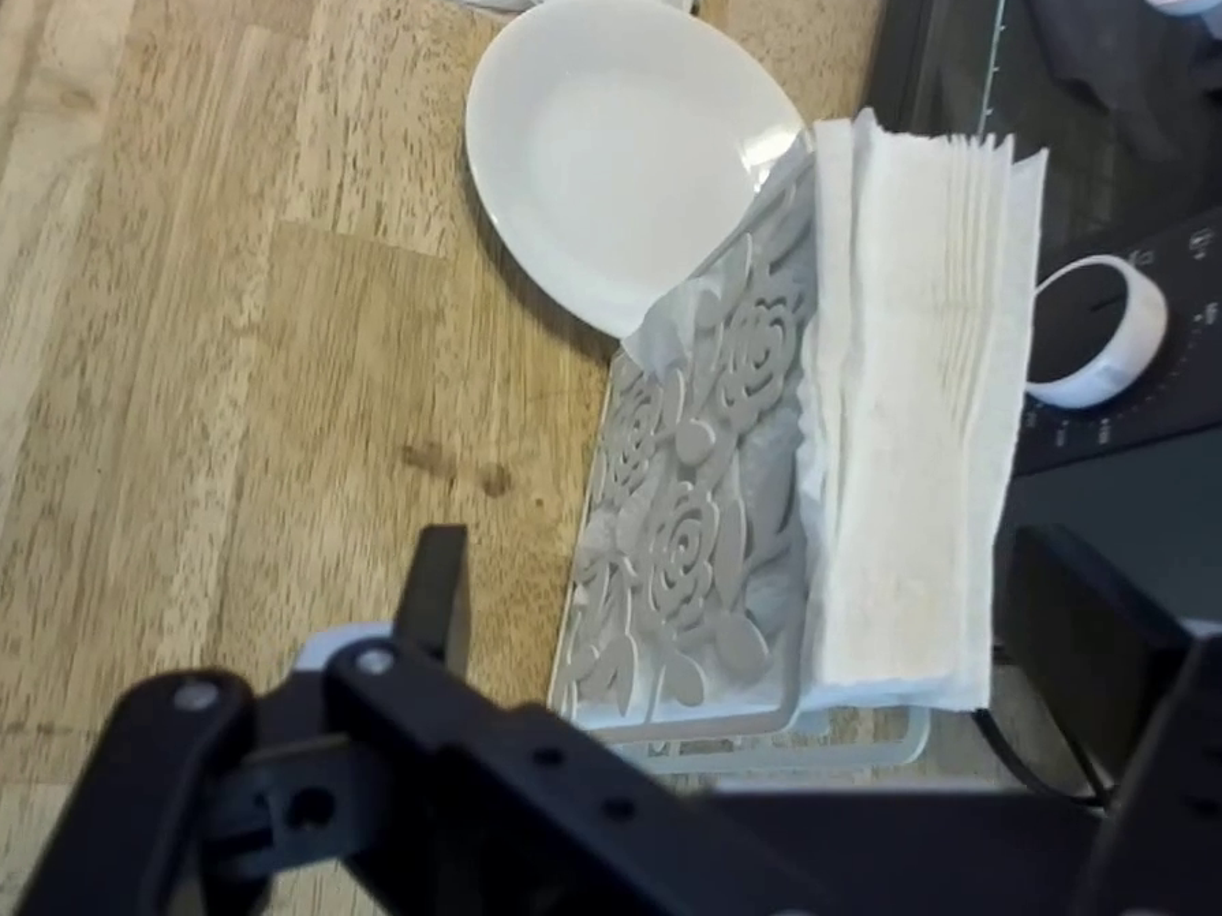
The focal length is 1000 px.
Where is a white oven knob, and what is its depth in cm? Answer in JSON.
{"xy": [1101, 317], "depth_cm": 26.0}
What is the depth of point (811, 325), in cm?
23.0
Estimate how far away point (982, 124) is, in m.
0.389
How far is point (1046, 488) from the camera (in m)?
0.282
